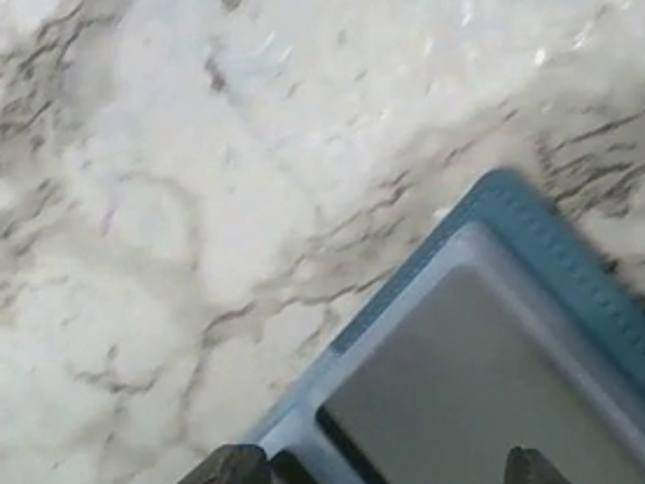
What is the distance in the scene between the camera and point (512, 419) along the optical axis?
0.644 ft

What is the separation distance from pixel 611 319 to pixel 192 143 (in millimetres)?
101

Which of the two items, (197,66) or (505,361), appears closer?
(505,361)

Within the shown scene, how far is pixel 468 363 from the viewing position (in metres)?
0.20

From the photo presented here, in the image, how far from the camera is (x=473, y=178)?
19.7 centimetres

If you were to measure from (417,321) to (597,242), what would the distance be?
41 mm

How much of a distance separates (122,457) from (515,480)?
6.60 inches

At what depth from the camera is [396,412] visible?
0.21 metres

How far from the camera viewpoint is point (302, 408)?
22.5 cm

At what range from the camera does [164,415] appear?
0.26 metres

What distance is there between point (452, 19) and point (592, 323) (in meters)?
0.06

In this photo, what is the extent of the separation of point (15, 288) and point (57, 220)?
2.8 cm

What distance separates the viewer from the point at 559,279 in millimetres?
189

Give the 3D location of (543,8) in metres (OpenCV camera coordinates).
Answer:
(0.040, -0.041, 0.181)

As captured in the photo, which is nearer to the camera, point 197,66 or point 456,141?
point 456,141

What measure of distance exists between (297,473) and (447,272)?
0.06m

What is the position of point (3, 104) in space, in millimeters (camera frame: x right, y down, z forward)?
(-78, -33, 263)

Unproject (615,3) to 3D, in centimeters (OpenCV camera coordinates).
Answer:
(5.1, -4.1, 17.4)

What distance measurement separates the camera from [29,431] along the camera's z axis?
29.1 cm

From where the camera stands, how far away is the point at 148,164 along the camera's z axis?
0.792 ft
